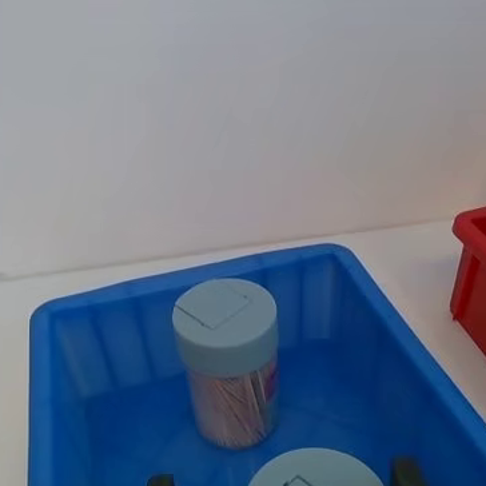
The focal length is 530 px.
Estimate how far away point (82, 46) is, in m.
0.296
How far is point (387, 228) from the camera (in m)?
0.435
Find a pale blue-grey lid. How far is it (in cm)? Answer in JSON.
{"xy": [224, 318], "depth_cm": 23.0}
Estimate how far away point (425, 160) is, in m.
0.401
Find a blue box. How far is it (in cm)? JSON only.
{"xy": [363, 391], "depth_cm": 28.9}
